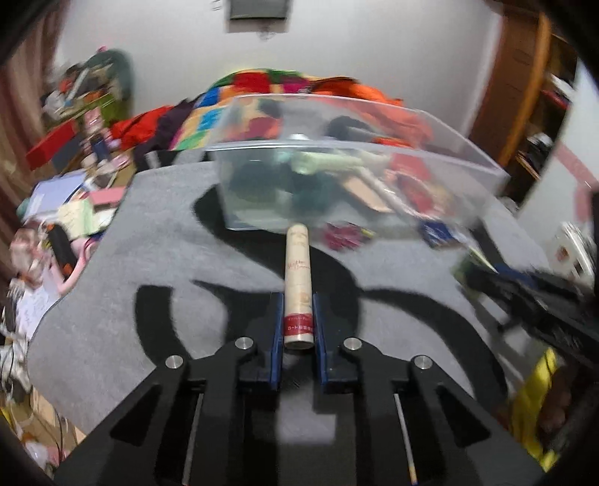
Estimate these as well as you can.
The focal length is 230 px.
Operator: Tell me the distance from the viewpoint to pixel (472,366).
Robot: 103 mm
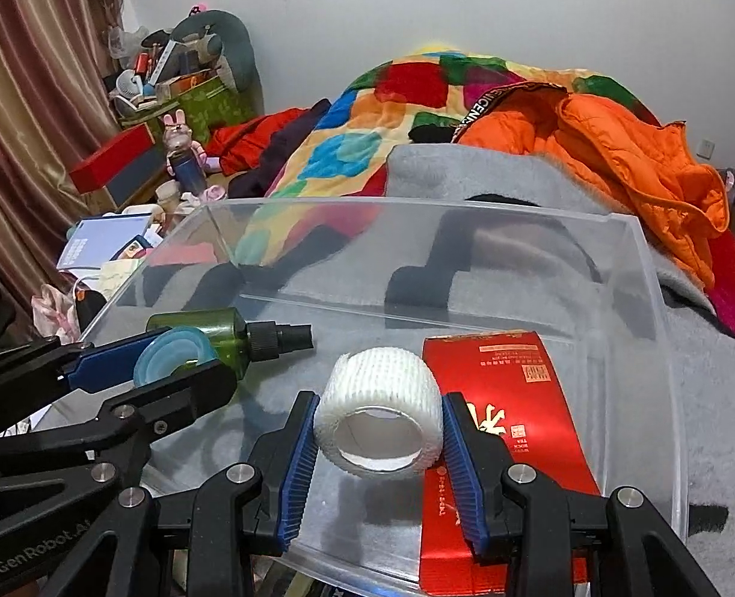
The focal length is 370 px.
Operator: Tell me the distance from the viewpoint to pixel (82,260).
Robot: 703 mm
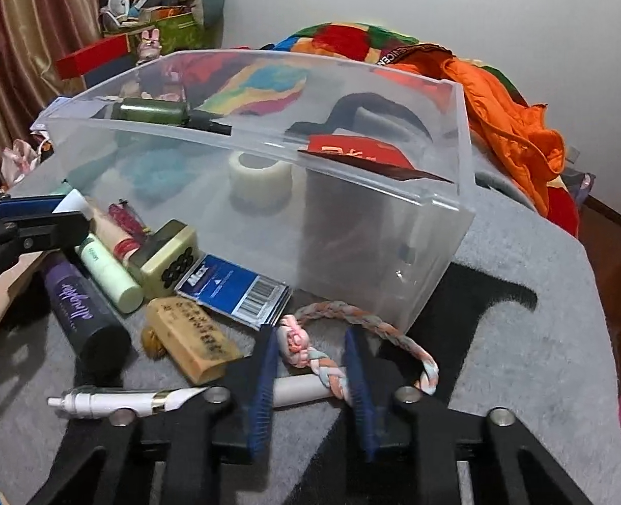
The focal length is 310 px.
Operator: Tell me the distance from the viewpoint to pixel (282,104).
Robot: 247 mm
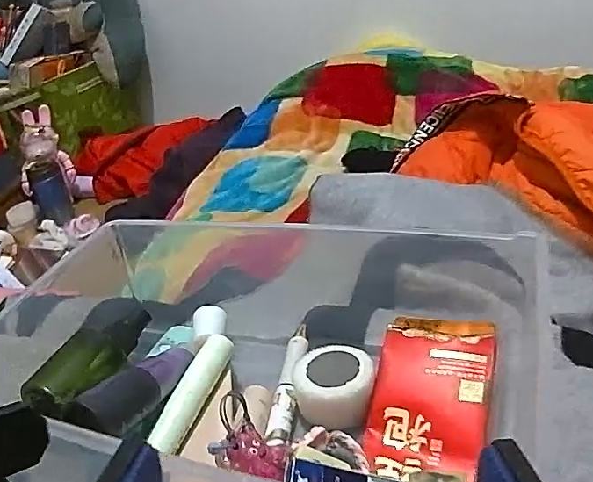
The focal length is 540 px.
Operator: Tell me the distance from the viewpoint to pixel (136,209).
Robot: 980 mm
